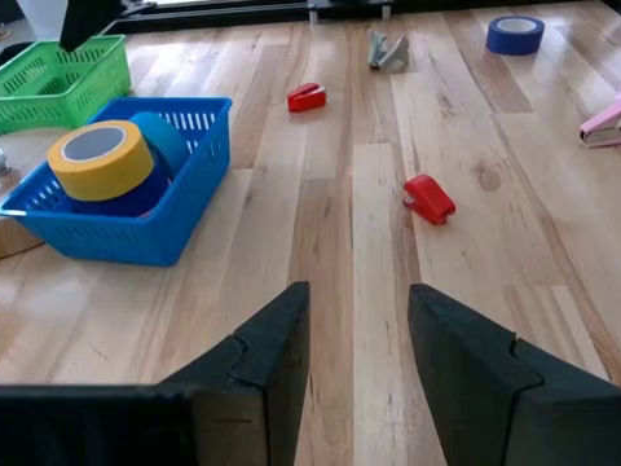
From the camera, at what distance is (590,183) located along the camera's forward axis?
32.8 centimetres

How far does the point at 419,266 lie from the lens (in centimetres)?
28.4

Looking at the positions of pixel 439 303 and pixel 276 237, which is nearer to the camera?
pixel 439 303

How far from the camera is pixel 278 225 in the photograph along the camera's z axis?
33.0 centimetres

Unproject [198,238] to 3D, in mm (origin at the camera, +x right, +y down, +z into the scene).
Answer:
(-86, 5, 328)

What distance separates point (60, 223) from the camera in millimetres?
280

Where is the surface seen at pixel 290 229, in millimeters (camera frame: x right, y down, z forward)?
(-15, -2, 325)

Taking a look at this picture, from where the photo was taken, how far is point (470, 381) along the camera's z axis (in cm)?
7.2

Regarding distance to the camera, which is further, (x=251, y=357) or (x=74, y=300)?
(x=74, y=300)

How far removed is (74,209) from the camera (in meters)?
0.30

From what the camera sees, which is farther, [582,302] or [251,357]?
[582,302]

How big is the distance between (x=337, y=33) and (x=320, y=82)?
17.3 centimetres

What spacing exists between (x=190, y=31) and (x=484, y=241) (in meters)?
0.63

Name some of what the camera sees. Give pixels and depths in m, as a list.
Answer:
- yellow tape roll (101,158): 0.278 m

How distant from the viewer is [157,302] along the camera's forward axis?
28.6 cm

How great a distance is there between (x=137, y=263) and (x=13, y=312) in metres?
0.09

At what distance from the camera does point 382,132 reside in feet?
1.36
